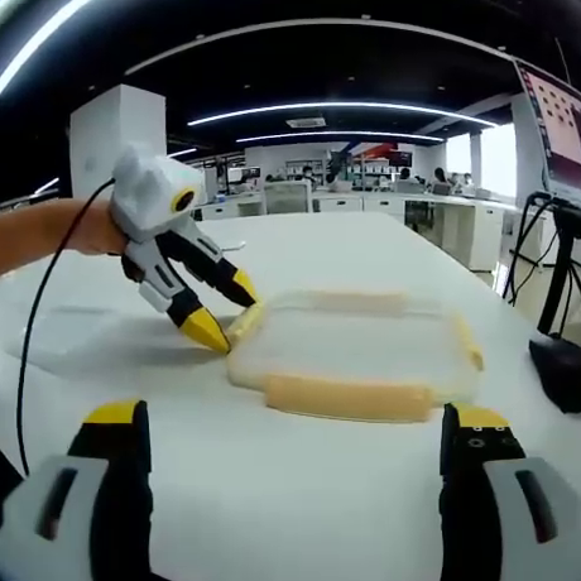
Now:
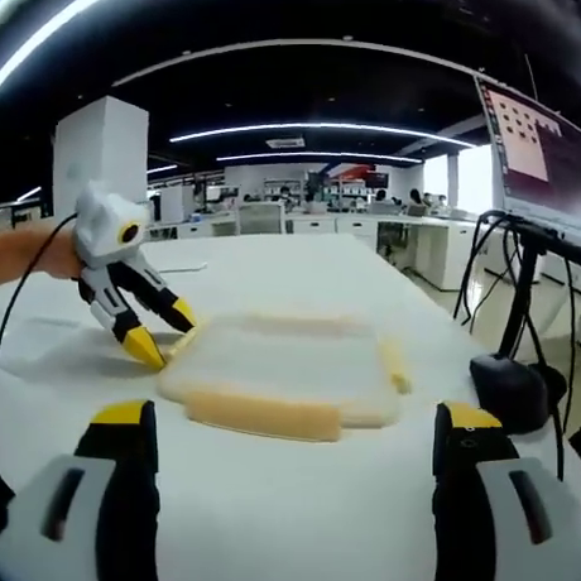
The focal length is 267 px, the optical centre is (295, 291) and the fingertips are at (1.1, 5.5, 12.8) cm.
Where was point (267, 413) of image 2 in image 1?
[350, 396]
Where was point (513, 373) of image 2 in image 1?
[570, 352]
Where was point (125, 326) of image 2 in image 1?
[184, 308]
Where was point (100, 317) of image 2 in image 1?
[152, 300]
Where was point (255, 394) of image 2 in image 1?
[333, 376]
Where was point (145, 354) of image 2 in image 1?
[209, 338]
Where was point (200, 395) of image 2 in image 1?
[276, 381]
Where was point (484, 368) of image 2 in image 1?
[543, 347]
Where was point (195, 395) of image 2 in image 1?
[271, 381]
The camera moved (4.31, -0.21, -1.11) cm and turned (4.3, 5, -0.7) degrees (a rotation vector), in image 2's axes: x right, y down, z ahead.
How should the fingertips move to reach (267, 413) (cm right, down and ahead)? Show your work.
Match in image 1: (350, 396)
Lens distortion: too large to triangulate
Estimated depth ≈ 17.2 cm
Right of the camera ≈ -2.0 cm
Down from the camera ≈ 8.5 cm
Offset = (right, down, depth) − fingertips = (-2.0, 8.5, 17.2) − (1.1, 5.5, 12.8) = (-3.1, 3.0, 4.4) cm
If I closed now, would that point be between the fingertips? no
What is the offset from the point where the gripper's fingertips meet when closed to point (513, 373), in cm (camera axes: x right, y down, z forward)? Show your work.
Match in image 1: (570, 352)
Lens distortion: too large to triangulate
Estimated depth ≈ 15.8 cm
Right of the camera ≈ 18.1 cm
Down from the camera ≈ 6.8 cm
Offset = (right, down, depth) − fingertips = (18.1, 6.8, 15.8) − (1.1, 5.5, 12.8) = (17.0, 1.3, 3.0) cm
If I closed now, would that point be between the fingertips? no
